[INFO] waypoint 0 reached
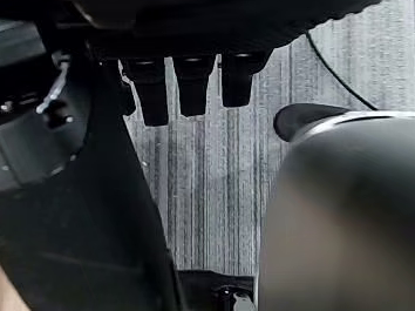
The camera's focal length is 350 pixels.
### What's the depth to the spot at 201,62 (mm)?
107

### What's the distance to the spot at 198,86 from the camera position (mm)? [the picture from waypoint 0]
130

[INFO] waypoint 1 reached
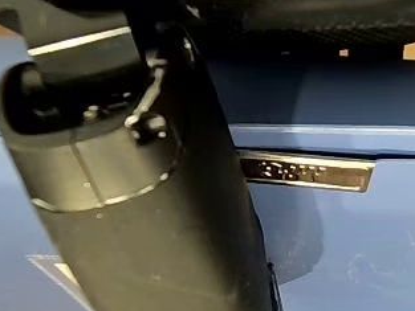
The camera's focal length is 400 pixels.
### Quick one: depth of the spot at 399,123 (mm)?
67

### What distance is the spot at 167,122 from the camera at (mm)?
60

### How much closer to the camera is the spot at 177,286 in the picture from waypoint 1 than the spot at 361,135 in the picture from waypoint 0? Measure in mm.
22

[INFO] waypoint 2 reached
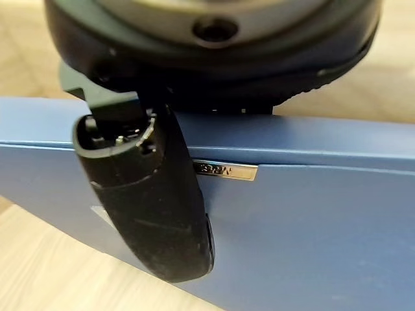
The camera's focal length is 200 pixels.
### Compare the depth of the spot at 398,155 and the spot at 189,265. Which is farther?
spot at 189,265

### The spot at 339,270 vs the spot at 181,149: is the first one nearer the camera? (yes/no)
no

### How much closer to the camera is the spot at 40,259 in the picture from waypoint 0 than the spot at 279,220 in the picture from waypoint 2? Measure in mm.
20

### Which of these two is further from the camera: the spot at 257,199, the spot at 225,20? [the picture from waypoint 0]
spot at 257,199

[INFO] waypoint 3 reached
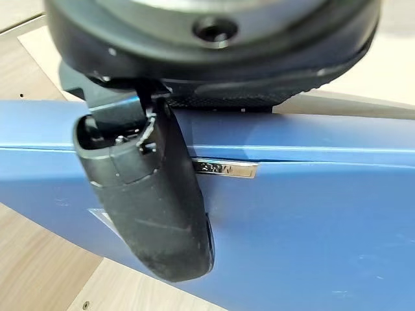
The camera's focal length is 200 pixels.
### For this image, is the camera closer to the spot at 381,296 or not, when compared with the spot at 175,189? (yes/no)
no

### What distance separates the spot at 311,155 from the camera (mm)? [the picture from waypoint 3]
67

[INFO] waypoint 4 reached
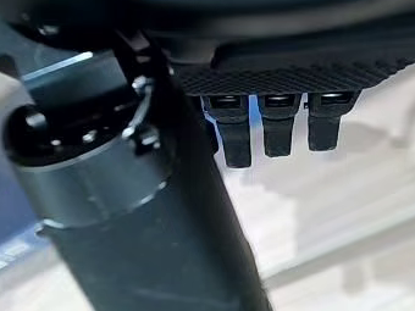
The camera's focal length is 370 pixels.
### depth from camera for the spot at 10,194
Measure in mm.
399

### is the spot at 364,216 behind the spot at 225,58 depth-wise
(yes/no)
yes

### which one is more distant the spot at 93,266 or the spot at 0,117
spot at 0,117

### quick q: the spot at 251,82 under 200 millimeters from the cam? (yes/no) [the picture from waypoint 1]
yes

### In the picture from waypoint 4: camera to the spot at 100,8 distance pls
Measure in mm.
49

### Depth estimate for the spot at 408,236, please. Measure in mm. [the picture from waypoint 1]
84

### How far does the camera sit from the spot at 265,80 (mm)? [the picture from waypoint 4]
75

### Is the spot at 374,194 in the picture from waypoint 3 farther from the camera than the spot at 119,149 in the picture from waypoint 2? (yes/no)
yes

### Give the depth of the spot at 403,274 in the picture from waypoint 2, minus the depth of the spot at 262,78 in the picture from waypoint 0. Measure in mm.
-483

